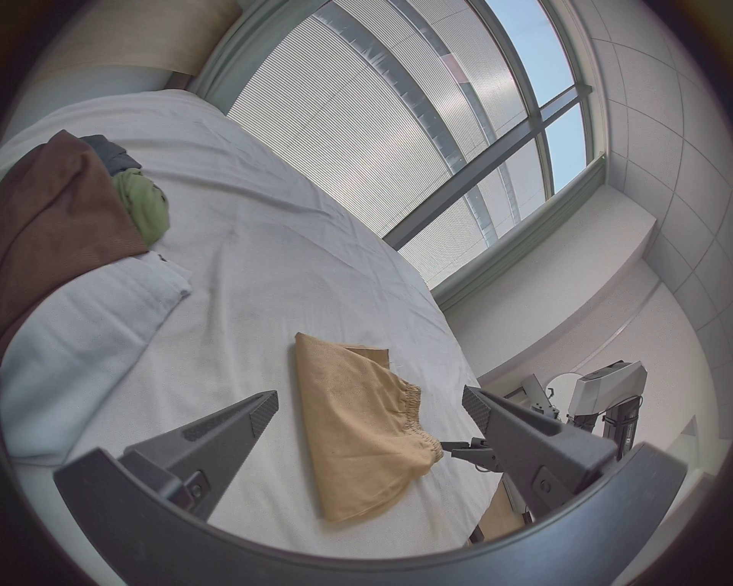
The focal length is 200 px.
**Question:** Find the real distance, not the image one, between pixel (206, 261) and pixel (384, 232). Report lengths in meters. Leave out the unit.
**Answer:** 1.38

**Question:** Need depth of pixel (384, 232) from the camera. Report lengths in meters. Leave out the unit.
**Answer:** 1.50

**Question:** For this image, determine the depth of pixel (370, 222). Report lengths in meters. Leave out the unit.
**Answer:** 1.41

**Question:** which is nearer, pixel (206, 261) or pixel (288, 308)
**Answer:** pixel (206, 261)

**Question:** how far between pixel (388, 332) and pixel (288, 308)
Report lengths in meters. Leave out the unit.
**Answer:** 0.30

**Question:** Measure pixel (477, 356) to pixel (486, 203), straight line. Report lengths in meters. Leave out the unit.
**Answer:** 1.41

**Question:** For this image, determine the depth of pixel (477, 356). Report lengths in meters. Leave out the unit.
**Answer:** 1.75

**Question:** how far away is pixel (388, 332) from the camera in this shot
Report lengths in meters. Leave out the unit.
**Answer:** 0.53

